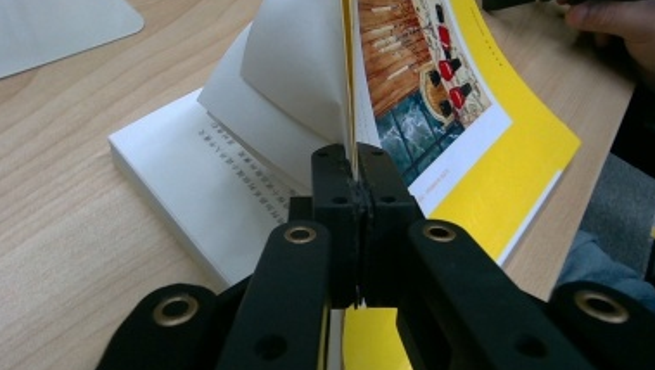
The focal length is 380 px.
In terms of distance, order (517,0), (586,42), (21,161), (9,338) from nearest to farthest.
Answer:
(9,338) < (21,161) < (517,0) < (586,42)

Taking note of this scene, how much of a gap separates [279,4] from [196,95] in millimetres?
85

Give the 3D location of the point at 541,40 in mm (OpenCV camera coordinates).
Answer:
(186, -126, 327)

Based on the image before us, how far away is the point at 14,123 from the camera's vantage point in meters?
0.153

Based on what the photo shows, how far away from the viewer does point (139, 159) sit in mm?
156

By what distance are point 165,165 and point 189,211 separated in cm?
2.4

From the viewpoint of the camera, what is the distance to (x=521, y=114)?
256 mm

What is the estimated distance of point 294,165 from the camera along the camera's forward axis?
139 mm

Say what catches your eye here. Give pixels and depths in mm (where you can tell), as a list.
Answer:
- page block (206, 194): 160 mm
- cover (438, 89)

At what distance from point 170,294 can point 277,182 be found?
0.113 metres

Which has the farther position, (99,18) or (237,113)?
(99,18)

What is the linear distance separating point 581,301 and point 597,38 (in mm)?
381

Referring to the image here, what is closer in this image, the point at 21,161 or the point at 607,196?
the point at 21,161

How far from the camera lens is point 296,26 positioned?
0.373 ft

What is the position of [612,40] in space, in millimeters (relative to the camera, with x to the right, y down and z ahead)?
(256, -130, 338)

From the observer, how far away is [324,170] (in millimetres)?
103

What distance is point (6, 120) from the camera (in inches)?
6.01

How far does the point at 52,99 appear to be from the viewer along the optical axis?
0.535ft
